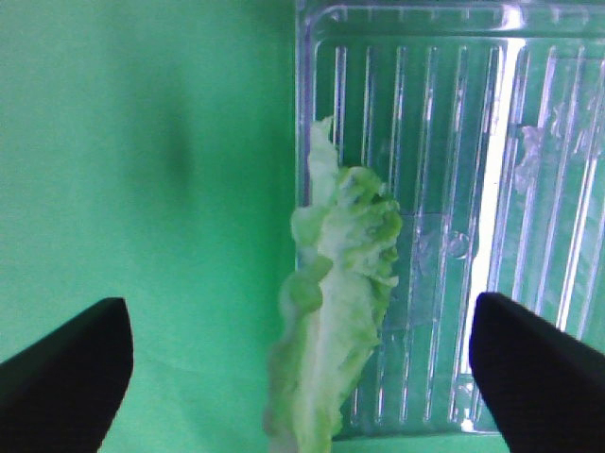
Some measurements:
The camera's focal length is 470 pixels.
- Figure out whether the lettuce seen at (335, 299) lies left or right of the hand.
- The lettuce seen at (335, 299)? right.
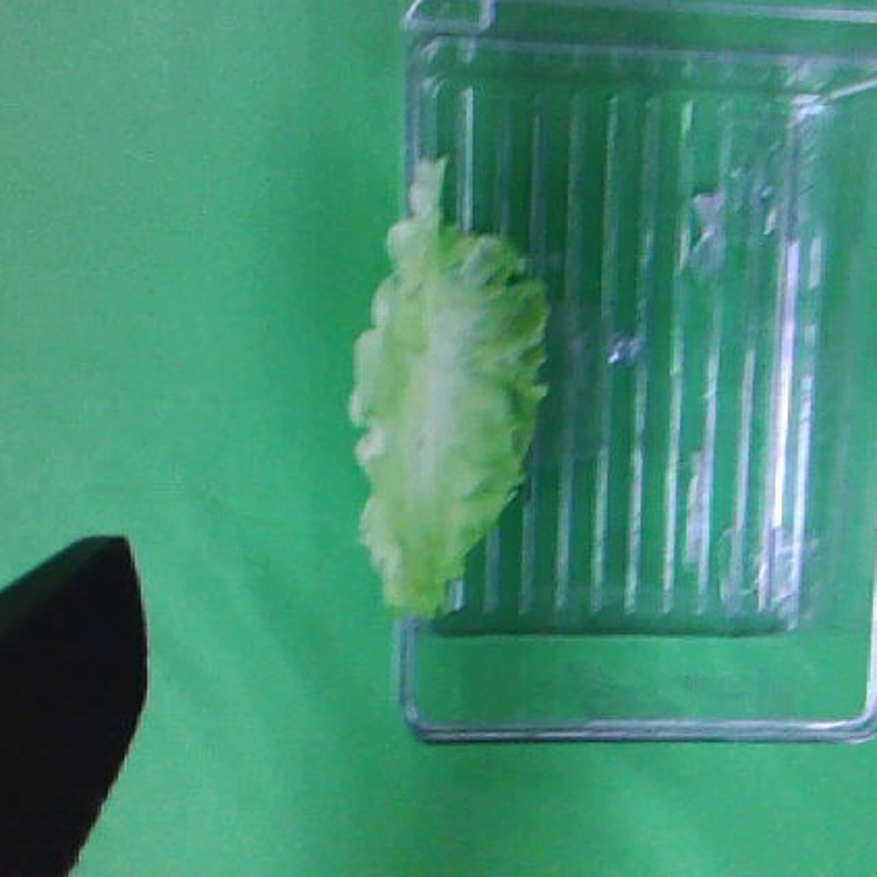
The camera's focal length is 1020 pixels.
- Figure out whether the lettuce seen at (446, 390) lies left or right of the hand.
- The lettuce seen at (446, 390)? left.
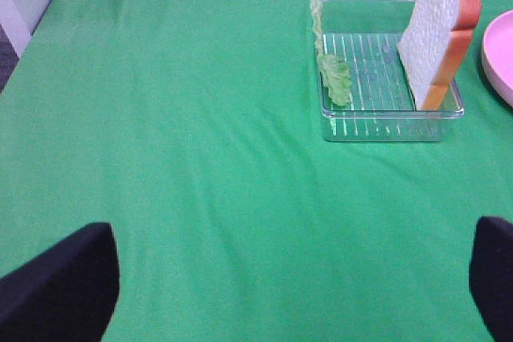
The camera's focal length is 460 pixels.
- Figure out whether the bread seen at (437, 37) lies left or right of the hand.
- The bread seen at (437, 37)? right.
